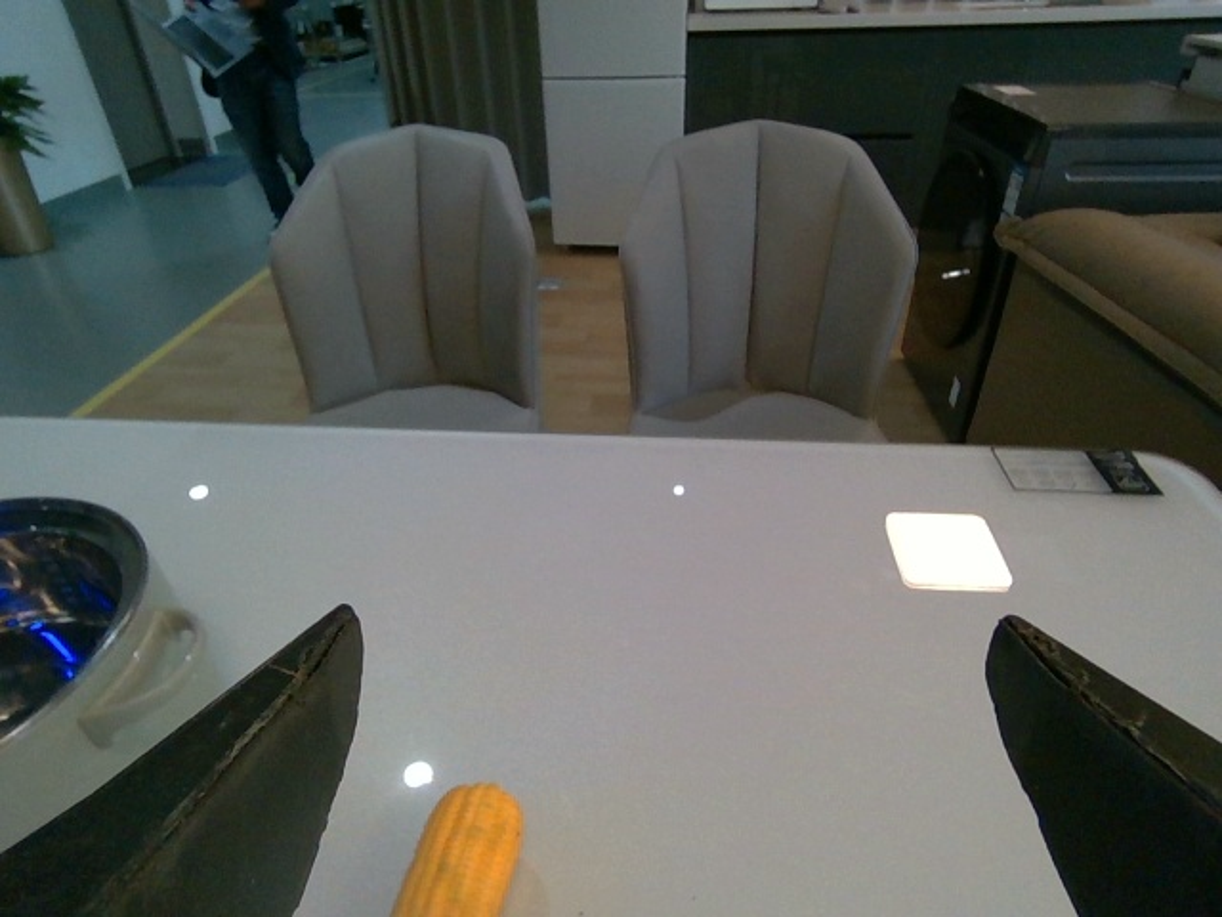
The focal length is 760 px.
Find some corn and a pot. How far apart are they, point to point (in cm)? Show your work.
Corn: pixel (464, 860), depth ≈ 37.1 cm
Pot: pixel (96, 660), depth ≈ 36.5 cm
Difference across the image ≈ 20.4 cm
Depth difference = 37.1 - 36.5 = 0.6 cm
Distance = sqrt(difference across the image^2 + depth difference^2) = sqrt(20.4^2 + 0.6^2) = 20.4 cm
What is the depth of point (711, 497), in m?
0.726
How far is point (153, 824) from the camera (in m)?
0.063
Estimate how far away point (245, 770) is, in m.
0.073
